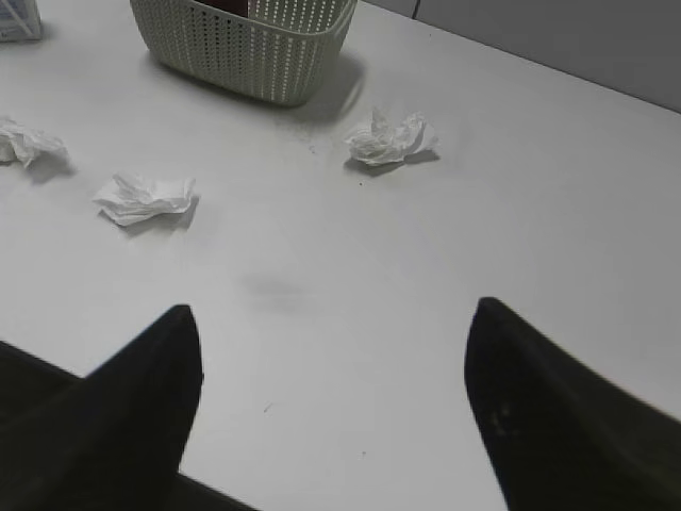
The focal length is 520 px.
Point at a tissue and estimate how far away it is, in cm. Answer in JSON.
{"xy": [131, 199], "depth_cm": 40.3}
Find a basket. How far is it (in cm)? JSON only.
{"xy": [272, 55], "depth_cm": 46.5}
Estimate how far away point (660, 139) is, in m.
0.596
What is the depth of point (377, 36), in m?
0.631
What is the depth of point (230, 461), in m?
0.319
